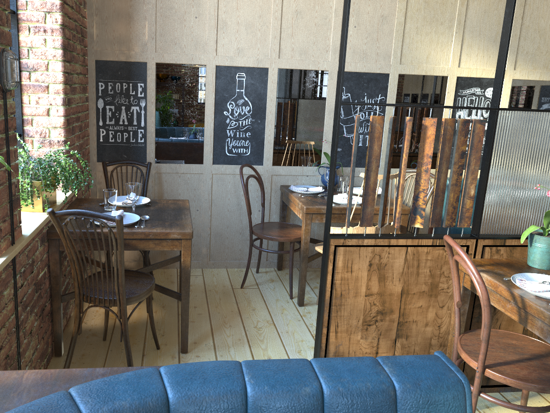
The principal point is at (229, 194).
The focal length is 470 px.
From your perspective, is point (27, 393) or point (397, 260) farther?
point (397, 260)

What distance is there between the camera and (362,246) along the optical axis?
2164mm

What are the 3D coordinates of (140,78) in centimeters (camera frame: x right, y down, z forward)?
(-68, -87, 358)

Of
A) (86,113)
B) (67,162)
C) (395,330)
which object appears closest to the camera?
(395,330)

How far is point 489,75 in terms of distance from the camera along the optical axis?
3.89 meters

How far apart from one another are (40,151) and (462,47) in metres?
3.30

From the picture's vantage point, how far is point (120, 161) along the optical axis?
11.7 feet

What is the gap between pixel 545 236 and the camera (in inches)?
83.0

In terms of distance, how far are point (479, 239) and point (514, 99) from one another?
2349 millimetres

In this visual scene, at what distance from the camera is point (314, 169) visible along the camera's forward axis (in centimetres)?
389

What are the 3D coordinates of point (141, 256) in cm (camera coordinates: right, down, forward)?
(-72, 51, 388)

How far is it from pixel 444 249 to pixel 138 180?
2.34m

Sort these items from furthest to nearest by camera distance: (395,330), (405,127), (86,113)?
1. (86,113)
2. (395,330)
3. (405,127)

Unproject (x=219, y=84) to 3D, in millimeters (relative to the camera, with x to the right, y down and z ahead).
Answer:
(-85, -847, 3662)

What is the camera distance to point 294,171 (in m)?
3.87

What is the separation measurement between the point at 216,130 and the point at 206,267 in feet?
3.75

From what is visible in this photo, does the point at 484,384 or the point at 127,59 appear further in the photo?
the point at 127,59

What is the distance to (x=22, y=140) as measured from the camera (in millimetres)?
2556

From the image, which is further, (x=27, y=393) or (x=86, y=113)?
(x=86, y=113)

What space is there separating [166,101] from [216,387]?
2.88 m

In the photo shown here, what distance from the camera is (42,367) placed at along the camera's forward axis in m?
2.38

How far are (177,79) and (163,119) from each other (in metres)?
0.32

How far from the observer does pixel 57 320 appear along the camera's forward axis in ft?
8.31
